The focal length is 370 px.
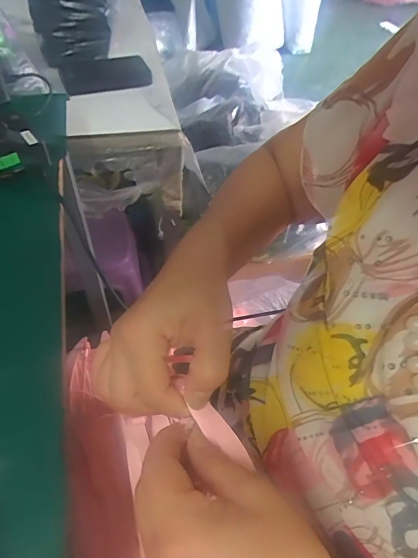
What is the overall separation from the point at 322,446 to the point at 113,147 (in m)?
0.588

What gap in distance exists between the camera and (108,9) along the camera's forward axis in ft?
2.397

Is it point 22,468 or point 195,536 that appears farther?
point 22,468

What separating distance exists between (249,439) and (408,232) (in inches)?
8.43

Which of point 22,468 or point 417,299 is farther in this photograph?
point 22,468

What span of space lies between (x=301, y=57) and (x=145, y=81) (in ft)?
6.479

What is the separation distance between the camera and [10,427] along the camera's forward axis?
0.276 meters

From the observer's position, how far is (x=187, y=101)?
123.3cm

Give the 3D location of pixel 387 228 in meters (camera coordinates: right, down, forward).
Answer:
(0.104, -0.027, 0.227)

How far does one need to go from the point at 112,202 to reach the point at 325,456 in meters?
0.646

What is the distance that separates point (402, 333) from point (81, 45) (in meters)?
0.784

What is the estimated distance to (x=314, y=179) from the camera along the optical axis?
30.8 cm

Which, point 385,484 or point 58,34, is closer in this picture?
point 385,484

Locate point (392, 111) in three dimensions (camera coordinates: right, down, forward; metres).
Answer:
(0.100, -0.089, 0.223)

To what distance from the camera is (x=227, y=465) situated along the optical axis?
184 millimetres

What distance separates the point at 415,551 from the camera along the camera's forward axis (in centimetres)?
19.7

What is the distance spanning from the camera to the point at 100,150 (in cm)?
66.6

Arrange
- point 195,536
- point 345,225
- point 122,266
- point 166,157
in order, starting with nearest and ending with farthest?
1. point 195,536
2. point 345,225
3. point 166,157
4. point 122,266

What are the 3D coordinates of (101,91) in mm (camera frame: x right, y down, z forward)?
(-200, -340, 757)

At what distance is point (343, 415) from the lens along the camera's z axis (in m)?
0.240

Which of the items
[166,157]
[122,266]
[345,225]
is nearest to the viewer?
[345,225]

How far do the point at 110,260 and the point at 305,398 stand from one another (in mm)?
809

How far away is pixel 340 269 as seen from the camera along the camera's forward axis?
251 millimetres
